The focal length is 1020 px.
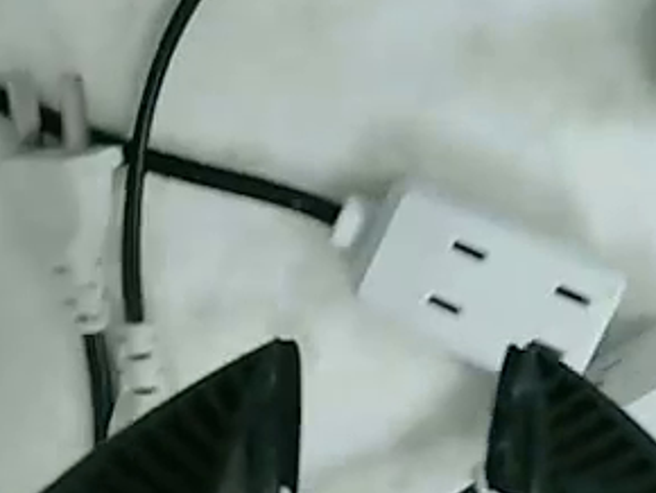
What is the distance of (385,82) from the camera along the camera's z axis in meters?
0.209

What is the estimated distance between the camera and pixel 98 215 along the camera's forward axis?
21.6cm

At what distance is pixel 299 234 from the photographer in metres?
0.217

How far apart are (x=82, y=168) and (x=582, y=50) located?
10.6 cm

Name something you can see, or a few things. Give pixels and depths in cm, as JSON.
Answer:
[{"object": "two-prong plug", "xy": [57, 200], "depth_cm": 21.5}, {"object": "white outlet block", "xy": [492, 279], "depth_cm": 20.1}]

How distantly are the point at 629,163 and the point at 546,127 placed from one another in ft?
0.064

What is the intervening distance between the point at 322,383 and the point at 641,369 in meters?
0.067

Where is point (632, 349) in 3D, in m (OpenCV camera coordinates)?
(0.061, 0.021, 0.206)

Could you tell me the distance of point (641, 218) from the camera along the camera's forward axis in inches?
8.53

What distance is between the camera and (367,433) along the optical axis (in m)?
0.228

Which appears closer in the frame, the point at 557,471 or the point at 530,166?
the point at 557,471

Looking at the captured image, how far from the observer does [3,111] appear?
20.9 centimetres

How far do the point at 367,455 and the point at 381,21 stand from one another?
0.095 metres

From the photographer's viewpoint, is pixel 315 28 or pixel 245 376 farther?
pixel 315 28

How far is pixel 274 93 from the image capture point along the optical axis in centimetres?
21.0

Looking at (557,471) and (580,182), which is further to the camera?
(580,182)

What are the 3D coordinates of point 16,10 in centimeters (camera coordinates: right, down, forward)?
(-6.2, -4.7, 20.6)

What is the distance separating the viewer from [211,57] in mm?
208
